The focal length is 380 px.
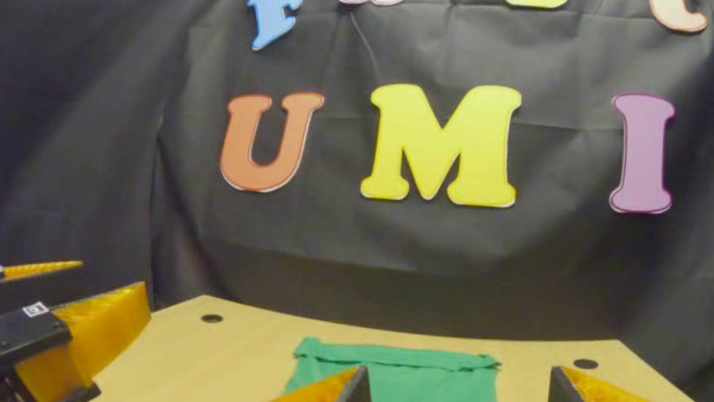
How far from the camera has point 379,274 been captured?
814mm

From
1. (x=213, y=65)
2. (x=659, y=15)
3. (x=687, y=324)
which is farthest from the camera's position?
(x=213, y=65)

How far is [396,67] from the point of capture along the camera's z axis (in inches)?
33.68

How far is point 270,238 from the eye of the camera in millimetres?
912

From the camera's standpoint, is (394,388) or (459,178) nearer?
(394,388)

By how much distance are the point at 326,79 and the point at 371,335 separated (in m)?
0.73

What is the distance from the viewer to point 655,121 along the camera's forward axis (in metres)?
0.58

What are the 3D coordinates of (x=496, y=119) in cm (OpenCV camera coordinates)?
(29.8, -20.9, 74.8)

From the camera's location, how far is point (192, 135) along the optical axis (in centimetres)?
101.9

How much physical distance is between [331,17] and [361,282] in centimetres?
83.3

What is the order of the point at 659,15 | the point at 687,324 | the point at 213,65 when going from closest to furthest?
1. the point at 687,324
2. the point at 659,15
3. the point at 213,65

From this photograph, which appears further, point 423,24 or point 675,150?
point 423,24

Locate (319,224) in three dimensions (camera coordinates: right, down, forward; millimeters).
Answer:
(-91, 62, 871)

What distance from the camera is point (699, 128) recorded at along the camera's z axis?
549 millimetres

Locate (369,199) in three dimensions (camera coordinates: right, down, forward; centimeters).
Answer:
(2.8, -0.4, 83.5)

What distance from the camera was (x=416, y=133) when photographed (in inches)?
31.94

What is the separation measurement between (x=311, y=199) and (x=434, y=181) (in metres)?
0.30

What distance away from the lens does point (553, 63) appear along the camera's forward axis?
72.6cm

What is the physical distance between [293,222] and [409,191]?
30.1cm

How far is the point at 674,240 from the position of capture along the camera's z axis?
0.57 meters

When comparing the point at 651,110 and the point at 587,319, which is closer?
the point at 651,110

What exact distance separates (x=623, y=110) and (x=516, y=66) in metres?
0.28

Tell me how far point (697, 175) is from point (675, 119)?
6.22 inches
